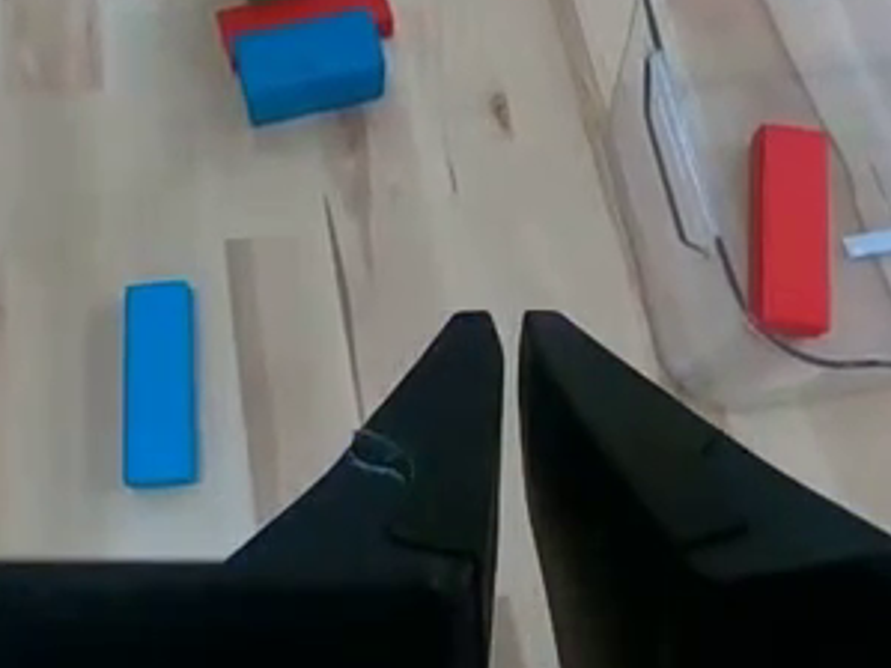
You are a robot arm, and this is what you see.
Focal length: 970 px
**Question:** is a 60mm opening between the fingers too small for the red block at [791, 249]? Answer yes or no.
**Answer:** no

**Question:** From the camera's view, to reach the red block at [791, 249], which way must the blue block at [156, 356] travel horizontally?
**Answer:** right

**Question:** For reaching the red block at [791, 249], does the blue block at [156, 356] go up or down in the picture?
**Answer:** up

